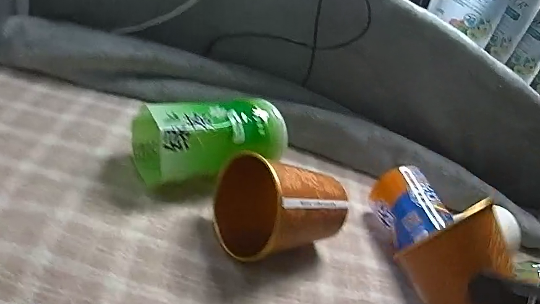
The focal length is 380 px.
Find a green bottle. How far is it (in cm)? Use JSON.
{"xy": [179, 141], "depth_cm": 25.7}
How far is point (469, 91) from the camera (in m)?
0.38
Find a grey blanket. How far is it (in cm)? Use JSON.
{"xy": [124, 65], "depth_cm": 35.4}
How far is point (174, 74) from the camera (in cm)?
37.0
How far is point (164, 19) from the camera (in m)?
0.37
